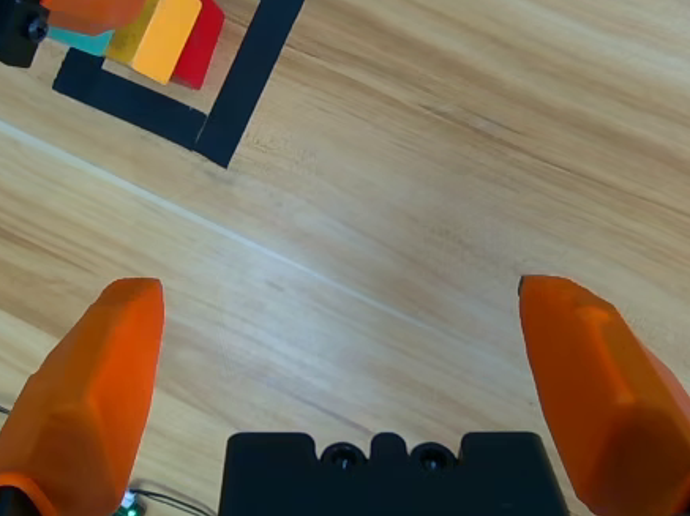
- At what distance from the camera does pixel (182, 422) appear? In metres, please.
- 0.320 m.
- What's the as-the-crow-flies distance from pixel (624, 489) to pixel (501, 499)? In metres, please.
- 0.042 m.
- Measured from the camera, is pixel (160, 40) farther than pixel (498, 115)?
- No.
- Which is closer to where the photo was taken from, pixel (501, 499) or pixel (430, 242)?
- Pixel (501, 499).
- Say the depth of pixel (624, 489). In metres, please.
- 0.105 m.
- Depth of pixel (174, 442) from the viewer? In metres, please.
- 0.321 m.
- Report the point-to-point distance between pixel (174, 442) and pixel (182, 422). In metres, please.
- 0.012 m.
